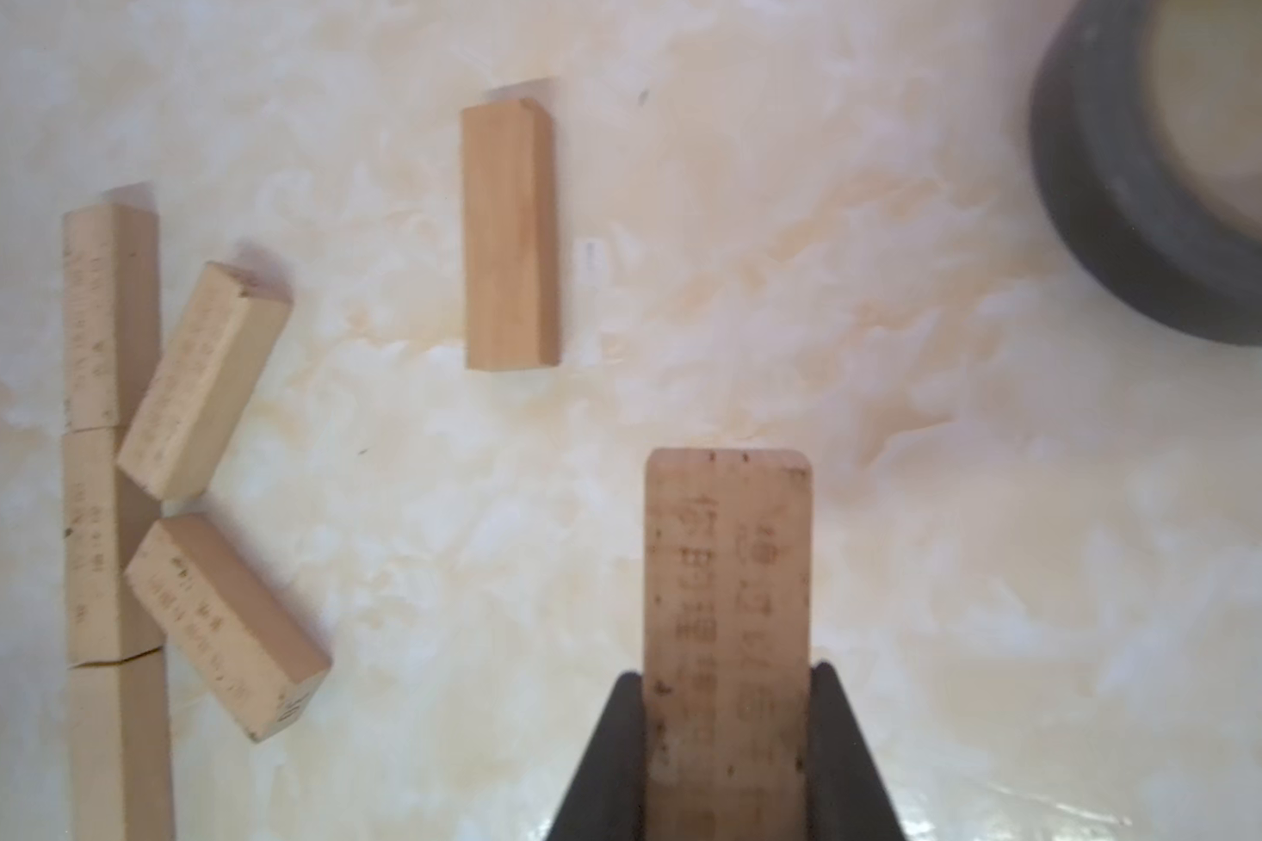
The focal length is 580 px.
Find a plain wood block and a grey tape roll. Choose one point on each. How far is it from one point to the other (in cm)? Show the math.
Plain wood block: at (261, 665), depth ≈ 18.5 cm
Grey tape roll: at (1185, 268), depth ≈ 11.8 cm
Gap across the image ≈ 26.3 cm
Depth gap = 18.5 − 11.8 = 6.7 cm
Total distance = √(gap across the image² + depth gap²) = √(26.3² + 6.7²) = 27.1 cm
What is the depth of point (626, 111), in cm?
18.1
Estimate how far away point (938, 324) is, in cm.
15.8
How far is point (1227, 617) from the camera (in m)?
0.141
